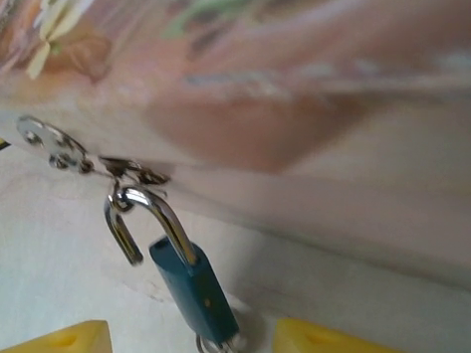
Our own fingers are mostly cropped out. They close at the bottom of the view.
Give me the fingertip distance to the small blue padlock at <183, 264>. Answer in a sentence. The small blue padlock at <183, 264> lies roughly 1.8 centimeters from the fingertips.
